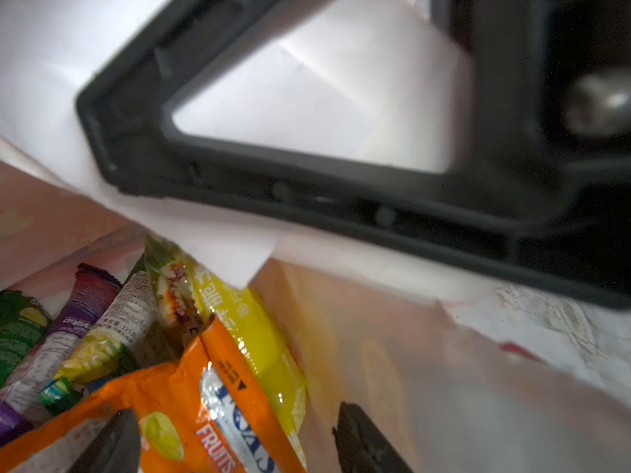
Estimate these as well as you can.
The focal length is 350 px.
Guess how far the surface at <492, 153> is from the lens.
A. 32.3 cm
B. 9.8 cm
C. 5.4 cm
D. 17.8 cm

C. 5.4 cm

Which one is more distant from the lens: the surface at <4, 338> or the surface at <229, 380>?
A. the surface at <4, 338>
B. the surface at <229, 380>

A. the surface at <4, 338>

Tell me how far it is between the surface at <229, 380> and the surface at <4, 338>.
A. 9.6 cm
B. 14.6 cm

B. 14.6 cm

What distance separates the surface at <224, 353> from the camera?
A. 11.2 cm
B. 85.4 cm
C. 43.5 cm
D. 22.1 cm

A. 11.2 cm

